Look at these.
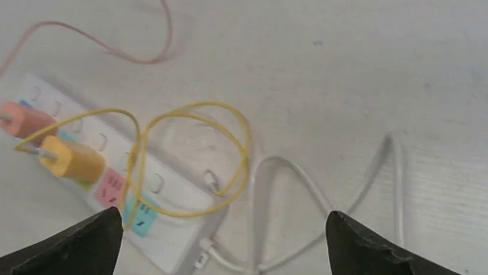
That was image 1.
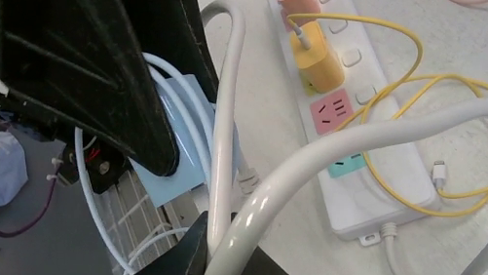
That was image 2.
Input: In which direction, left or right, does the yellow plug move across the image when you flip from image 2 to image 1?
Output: left
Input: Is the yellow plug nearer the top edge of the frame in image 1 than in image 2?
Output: no
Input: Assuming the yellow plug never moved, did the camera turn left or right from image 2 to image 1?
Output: right
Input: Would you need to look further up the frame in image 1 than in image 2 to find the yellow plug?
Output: no
